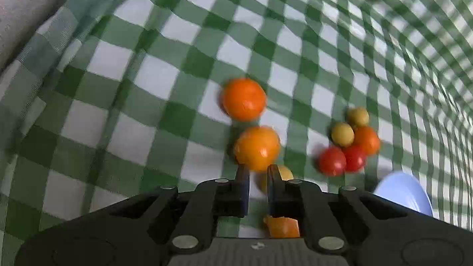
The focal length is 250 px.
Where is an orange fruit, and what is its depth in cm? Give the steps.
Position in the image: (243, 96)
Opposite edges: (221, 99), (266, 99)
Size in pixels = 266 − 221 = 45 px
Actual size ≈ 3.9 cm
Depth = focal length × actual size ÷ size in pixels = 250 × 3.9 ÷ 45 = 21.7 cm
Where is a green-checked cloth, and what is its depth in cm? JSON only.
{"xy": [391, 2], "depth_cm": 42.1}
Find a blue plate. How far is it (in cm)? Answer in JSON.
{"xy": [402, 189], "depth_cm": 29.3}
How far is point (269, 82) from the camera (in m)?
0.26
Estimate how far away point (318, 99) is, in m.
0.29
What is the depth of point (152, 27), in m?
0.21
